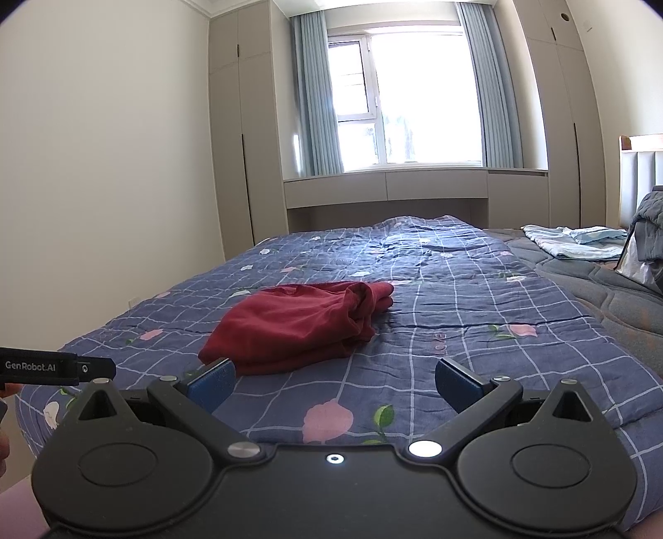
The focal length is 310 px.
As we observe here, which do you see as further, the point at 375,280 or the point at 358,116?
the point at 358,116

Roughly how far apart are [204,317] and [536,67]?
239.5 cm

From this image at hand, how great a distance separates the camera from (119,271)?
127.4 cm

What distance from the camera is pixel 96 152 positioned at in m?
1.047

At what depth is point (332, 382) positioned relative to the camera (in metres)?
0.296

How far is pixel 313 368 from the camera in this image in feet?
1.099

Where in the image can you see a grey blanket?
(613, 299)

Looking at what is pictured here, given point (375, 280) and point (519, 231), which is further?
point (519, 231)

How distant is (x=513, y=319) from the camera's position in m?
0.403

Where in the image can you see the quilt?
(456, 290)

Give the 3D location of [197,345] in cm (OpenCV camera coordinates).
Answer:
(-21.2, 9.2, 43.4)

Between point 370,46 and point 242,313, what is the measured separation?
278.4cm

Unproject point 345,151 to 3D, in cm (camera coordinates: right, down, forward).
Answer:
(7.4, -111.4, 241.9)

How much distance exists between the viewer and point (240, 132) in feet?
6.397

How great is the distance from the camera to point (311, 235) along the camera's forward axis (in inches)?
57.57

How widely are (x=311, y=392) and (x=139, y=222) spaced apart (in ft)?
5.223

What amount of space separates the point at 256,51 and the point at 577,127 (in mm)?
2344

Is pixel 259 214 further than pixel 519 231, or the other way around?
pixel 259 214

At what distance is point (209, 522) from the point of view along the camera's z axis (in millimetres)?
35
